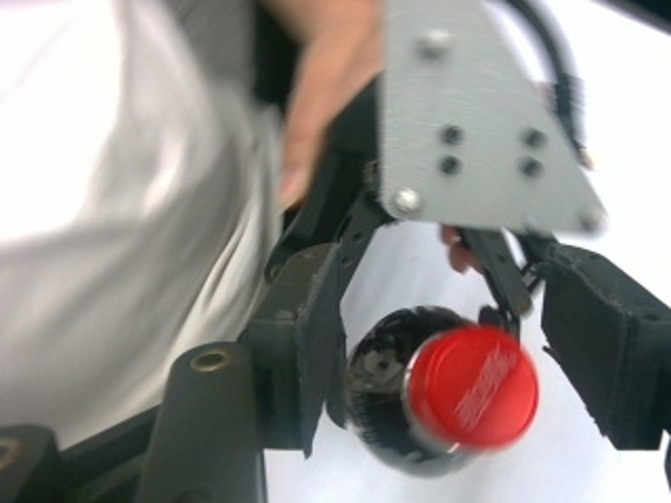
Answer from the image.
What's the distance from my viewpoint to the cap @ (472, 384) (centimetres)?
~12.2 cm
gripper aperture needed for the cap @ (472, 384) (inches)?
~1.4 in
